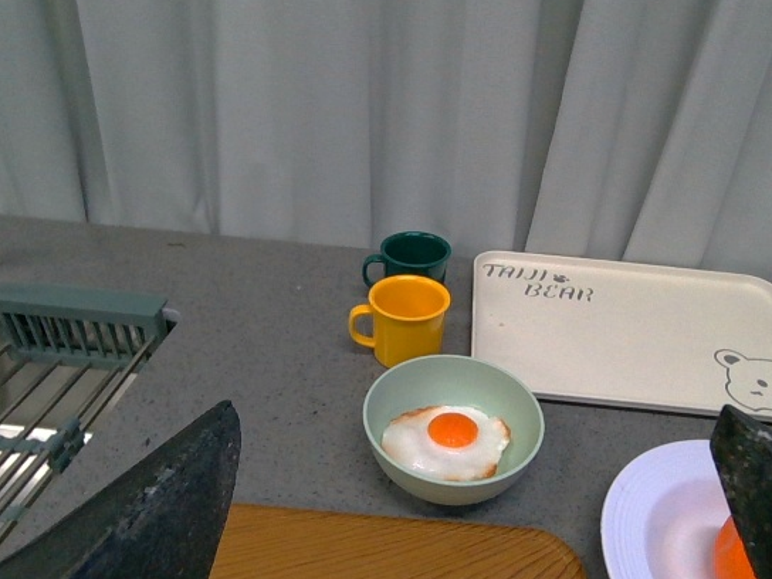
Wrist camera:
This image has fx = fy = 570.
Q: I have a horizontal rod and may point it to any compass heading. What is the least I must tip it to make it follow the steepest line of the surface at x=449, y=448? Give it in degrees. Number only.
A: 5
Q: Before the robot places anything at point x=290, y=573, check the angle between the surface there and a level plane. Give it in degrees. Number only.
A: 1
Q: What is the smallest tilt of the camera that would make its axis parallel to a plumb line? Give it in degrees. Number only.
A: 59
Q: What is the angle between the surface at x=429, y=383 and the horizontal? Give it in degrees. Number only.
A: 67
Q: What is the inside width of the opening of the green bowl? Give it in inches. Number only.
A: 5.0
